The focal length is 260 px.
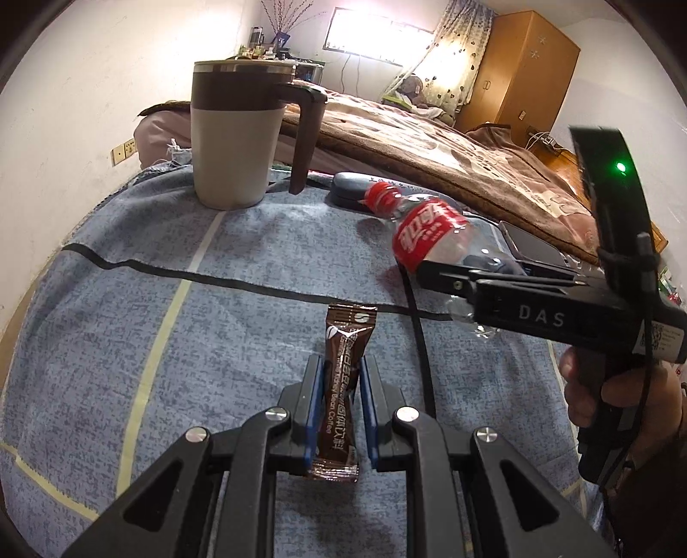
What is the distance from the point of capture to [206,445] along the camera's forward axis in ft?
0.197

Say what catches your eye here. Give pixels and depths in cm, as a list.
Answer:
- brown coffee sachet (344, 378): 10.8 cm
- bottle (430, 234): 16.3 cm
- blue cloth (129, 301): 12.6 cm

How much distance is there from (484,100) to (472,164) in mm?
1607

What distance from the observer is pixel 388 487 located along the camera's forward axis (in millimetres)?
103

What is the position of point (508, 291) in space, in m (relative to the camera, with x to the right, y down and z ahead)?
(0.071, -0.002, 0.095)

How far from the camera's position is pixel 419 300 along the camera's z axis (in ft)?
0.624

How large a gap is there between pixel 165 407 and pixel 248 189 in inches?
6.93

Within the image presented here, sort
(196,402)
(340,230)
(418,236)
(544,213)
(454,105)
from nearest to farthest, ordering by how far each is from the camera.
(196,402) → (418,236) → (340,230) → (544,213) → (454,105)

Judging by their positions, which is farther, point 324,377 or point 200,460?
point 324,377

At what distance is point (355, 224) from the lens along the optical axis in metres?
0.231

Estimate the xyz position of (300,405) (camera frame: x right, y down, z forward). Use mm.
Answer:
(-13, 37, 84)

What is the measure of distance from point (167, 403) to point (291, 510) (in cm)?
7.7

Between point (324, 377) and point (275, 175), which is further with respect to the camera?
point (275, 175)

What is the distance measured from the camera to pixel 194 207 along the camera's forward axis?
0.195 m

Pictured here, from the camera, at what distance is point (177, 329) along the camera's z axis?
0.129 meters

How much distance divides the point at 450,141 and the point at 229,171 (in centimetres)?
141.6

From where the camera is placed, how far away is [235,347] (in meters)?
0.133

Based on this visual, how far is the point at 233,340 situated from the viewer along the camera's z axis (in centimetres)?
13.5
